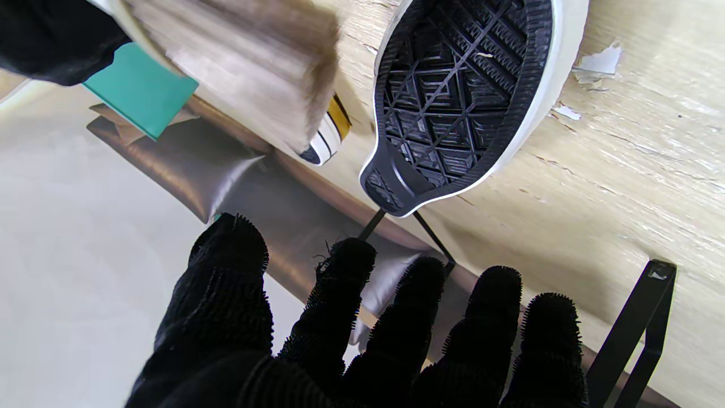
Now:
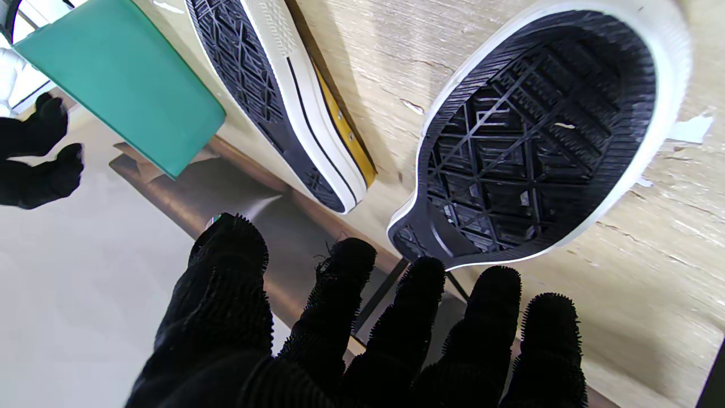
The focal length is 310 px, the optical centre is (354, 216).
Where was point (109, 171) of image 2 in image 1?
[87, 135]
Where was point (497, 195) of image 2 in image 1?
[439, 128]
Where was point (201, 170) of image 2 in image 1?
[181, 131]
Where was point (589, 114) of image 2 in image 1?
[504, 43]
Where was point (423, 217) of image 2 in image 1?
[386, 159]
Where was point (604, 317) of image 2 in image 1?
[556, 252]
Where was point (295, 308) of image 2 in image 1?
[282, 263]
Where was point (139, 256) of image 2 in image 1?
[126, 218]
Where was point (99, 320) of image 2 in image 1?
[93, 280]
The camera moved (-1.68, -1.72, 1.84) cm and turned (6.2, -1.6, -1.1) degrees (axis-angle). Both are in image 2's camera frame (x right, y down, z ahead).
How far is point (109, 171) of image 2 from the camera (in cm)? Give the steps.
Same point in image 1: (87, 135)
Lens distortion: small
With the camera's turn undone = (87, 135) rotated by (-6.2, 1.6, 1.1) degrees = (109, 167)
Shift in y = 167 − 171 = -4 px, too small to triangulate
Depth ≈ 72.2 cm
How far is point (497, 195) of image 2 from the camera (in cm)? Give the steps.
Same point in image 1: (439, 128)
Lens distortion: small
With the camera's turn undone = (439, 128) rotated by (-6.2, 1.6, 1.1) degrees = (448, 164)
Shift in x = 448 − 497 = -49 px
Pixels from centre = 448 − 354 = 94 px
Depth = (focal length × move right − pixels from centre × move ahead) / shift = (310 × (-1.68) − 94 × 1.84) / (-49) = (-520.8 − 172.96) / (-49) = -693.76 / (-49) = 14.2 cm
